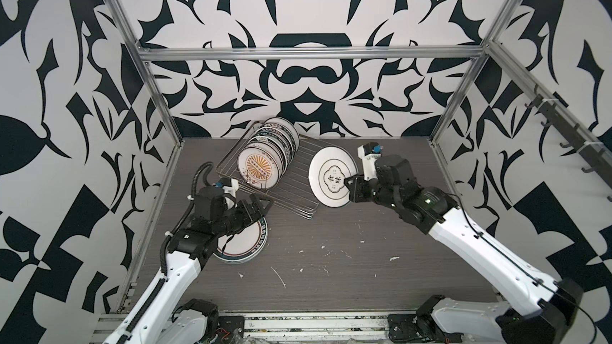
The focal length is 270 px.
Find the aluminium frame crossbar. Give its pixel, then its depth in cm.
(144, 52), 93.1 cm
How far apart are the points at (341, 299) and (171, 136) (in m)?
0.966
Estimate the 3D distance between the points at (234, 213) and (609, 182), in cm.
81.6
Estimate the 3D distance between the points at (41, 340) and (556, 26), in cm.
143.7
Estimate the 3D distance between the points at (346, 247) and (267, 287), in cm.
28.7
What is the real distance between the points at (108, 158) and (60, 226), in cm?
24.1
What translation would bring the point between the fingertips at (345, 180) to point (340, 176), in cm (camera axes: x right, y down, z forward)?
-1.2, -1.2, 1.0
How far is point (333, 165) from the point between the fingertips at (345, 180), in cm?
5.8
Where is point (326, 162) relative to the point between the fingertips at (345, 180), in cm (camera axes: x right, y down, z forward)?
-4.6, -5.3, 4.2
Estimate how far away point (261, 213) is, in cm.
68.0
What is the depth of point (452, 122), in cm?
115.9
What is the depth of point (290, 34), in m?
0.917
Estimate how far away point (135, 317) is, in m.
0.431
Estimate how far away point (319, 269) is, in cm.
86.7
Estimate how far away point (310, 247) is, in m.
0.913
